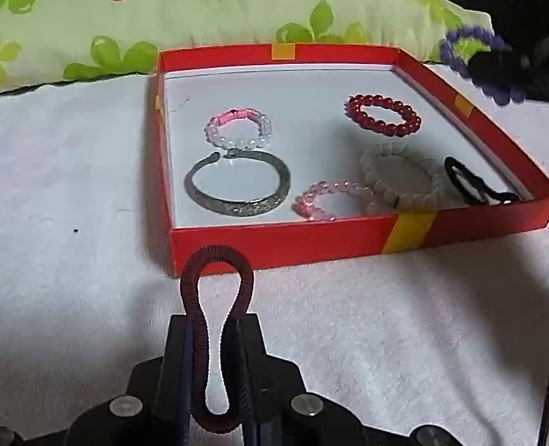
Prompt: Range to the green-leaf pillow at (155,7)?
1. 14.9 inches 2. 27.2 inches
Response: 1.

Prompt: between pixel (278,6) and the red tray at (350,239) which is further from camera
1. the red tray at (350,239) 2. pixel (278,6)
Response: 2.

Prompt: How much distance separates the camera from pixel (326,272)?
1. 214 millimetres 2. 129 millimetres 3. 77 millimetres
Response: 1.

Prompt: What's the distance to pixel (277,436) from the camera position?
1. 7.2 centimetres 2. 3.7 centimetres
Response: 1.

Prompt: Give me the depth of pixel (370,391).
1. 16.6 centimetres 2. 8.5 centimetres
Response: 1.

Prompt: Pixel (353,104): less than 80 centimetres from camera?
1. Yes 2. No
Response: 1.

